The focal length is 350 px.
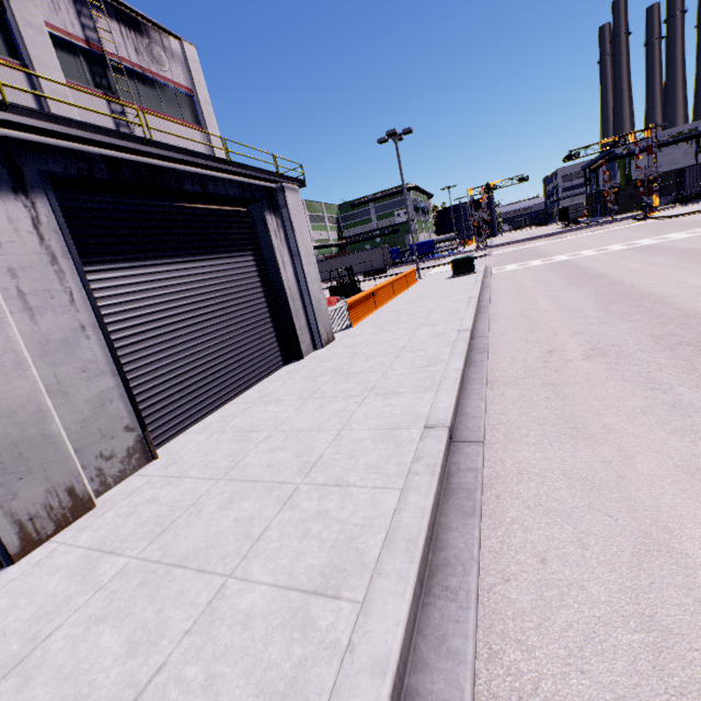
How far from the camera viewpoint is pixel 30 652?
274cm

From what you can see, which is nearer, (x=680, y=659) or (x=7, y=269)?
(x=680, y=659)

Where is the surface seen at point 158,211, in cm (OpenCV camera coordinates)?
(-364, -262, 663)

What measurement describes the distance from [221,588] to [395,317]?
36.8 ft

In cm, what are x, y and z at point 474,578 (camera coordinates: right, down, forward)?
(96, 177, 271)

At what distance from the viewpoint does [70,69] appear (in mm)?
12984

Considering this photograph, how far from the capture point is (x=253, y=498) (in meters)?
4.04

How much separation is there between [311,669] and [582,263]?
20.4m

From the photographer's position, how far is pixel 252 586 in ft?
9.41

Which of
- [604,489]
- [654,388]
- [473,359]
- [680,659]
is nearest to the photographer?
[680,659]

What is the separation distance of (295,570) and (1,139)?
6063mm

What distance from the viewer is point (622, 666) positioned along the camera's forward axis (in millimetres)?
2059

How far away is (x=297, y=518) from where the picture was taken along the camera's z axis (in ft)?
11.6

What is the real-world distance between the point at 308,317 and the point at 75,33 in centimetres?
1436

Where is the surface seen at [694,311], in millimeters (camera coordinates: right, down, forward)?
(7306, -825, 7434)

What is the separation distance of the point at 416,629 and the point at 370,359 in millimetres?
6269

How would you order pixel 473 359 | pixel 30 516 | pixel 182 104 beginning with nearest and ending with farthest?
pixel 30 516 → pixel 473 359 → pixel 182 104

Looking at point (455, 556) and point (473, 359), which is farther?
point (473, 359)

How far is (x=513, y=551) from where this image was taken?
2.94 m

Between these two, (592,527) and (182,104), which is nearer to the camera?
(592,527)

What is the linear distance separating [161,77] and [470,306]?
705 inches

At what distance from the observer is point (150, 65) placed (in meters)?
16.1

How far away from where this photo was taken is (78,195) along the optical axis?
17.9ft
